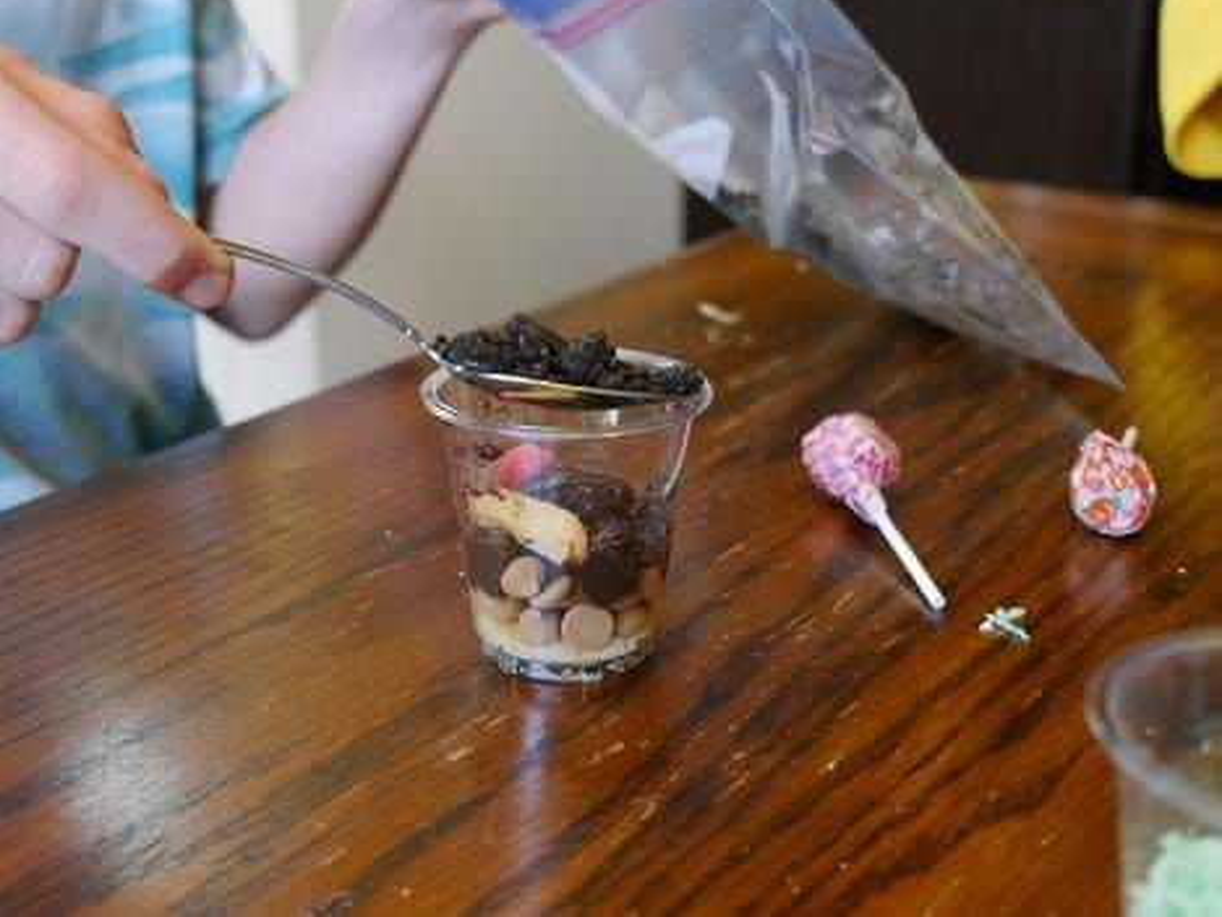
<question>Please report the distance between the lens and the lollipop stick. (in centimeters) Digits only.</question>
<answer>67.1</answer>
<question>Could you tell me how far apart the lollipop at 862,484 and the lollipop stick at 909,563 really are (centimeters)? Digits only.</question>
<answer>3.8</answer>
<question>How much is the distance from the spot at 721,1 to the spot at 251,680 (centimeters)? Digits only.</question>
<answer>29.4</answer>
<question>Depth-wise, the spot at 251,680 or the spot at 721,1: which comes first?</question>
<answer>spot at 251,680</answer>
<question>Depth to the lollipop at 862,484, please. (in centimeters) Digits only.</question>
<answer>70.2</answer>
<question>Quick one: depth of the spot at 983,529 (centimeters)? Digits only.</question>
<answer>70.3</answer>
